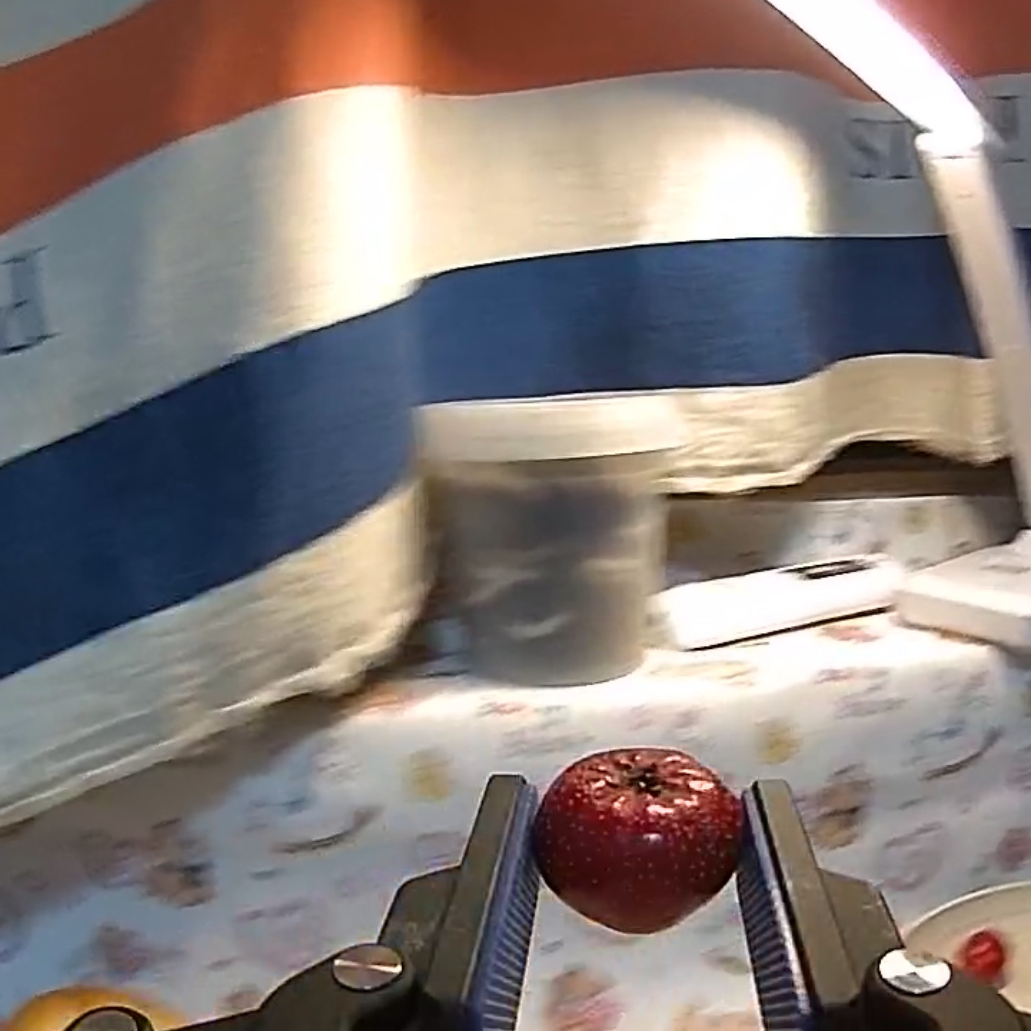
Scrolling through this picture from its lower end, which of the white desk lamp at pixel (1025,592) or the small red fruit at pixel (635,837) do you come across first?
Answer:
The small red fruit
If your eyes travel up the frame, which of the small red fruit at pixel (635,837) or the white desk lamp is the final one they meet?
Answer:
The white desk lamp
If a depth image from this camera shows near things brighter, would the small red fruit at pixel (635,837) appear brighter than the white desk lamp?
Answer:
Yes
To line the small red fruit at pixel (635,837) up vertically with the white desk lamp in the picture, must the small red fruit at pixel (635,837) slide to the right?
Answer:
Yes
Which would be the incorrect pick if the instruction was 'take the one on the right in this view', the small red fruit at pixel (635,837) or the white desk lamp?
Answer:
The small red fruit
If the rule is 'grab the small red fruit at pixel (635,837) unless it is closer to the camera than the white desk lamp', should the small red fruit at pixel (635,837) be grabbed?
Answer:
No
